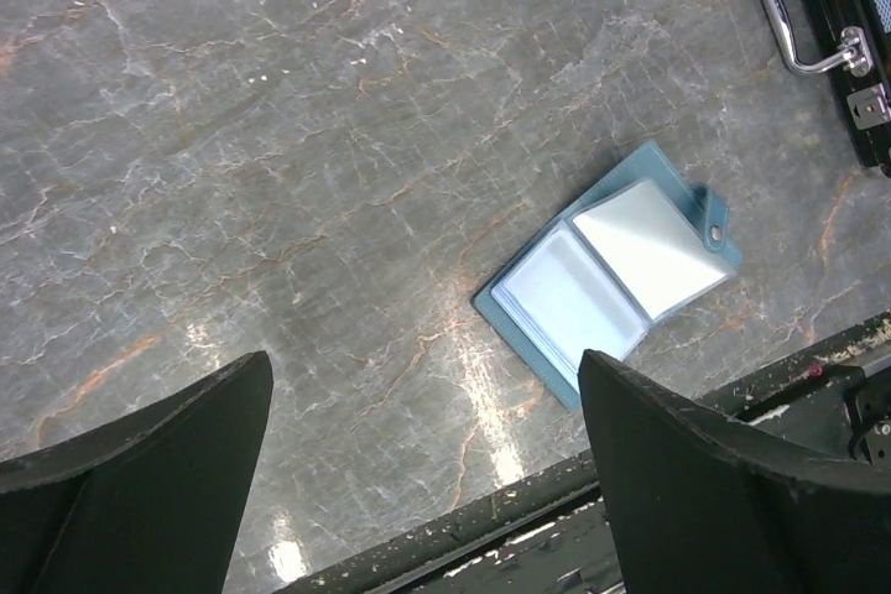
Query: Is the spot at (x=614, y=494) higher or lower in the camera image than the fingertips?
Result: lower
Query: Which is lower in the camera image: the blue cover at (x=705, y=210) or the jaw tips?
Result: the jaw tips
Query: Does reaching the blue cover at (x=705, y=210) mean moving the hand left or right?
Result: right
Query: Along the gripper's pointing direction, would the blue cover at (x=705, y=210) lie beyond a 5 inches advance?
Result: yes
